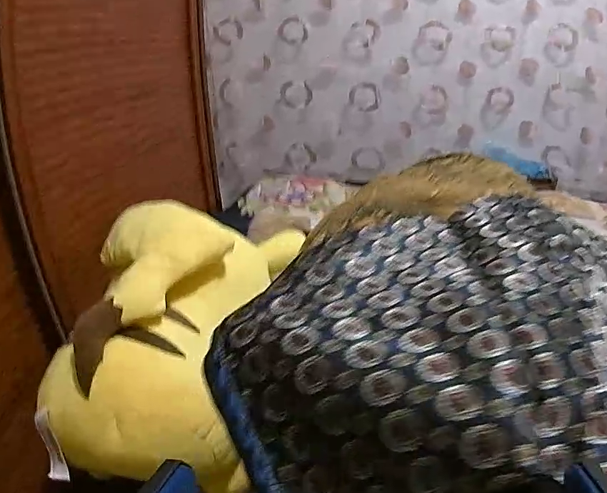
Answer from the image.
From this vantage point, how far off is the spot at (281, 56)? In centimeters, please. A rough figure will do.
About 192 cm.

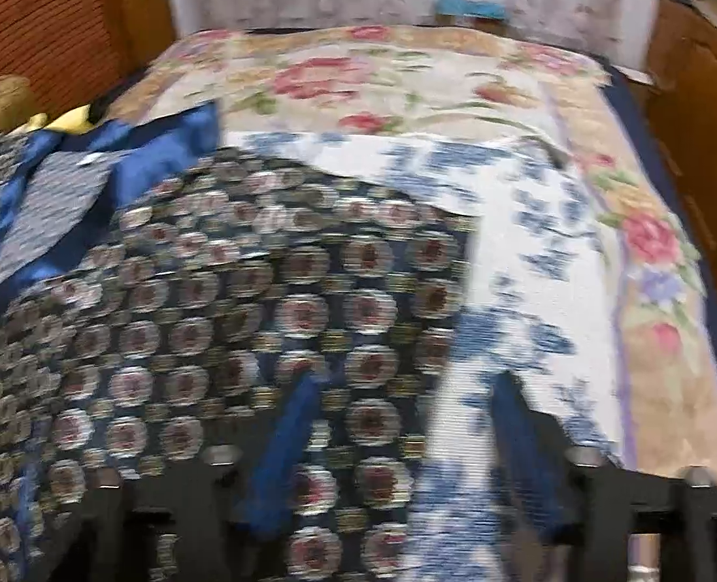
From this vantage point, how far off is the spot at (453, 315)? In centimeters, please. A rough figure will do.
About 14 cm.

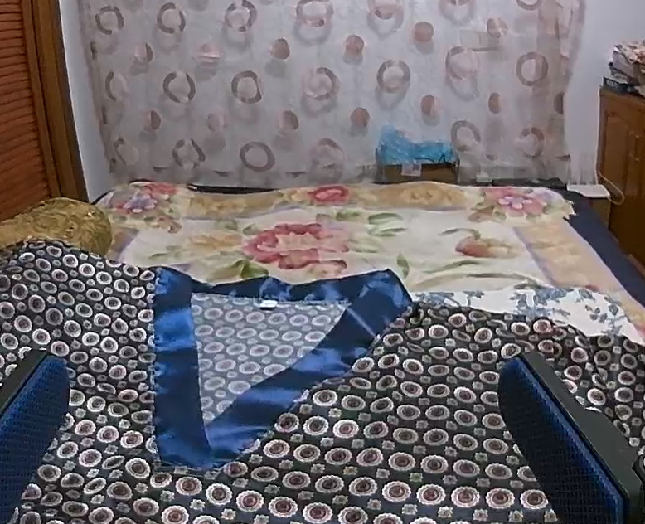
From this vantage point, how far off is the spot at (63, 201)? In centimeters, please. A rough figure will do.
About 53 cm.

